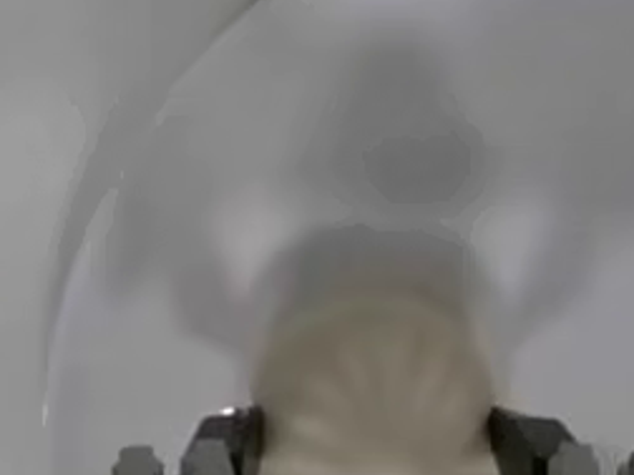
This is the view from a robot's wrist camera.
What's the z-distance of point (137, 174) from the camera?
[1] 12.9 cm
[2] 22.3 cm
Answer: [2]
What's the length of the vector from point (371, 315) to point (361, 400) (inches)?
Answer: 0.9 in.
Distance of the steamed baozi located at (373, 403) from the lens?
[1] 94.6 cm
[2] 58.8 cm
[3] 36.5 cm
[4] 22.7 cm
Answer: [4]
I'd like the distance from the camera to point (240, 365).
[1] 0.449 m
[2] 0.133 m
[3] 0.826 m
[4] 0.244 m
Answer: [4]
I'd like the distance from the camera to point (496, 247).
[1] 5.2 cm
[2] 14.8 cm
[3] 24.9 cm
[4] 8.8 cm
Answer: [3]
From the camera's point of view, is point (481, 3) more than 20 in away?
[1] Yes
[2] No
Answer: [2]
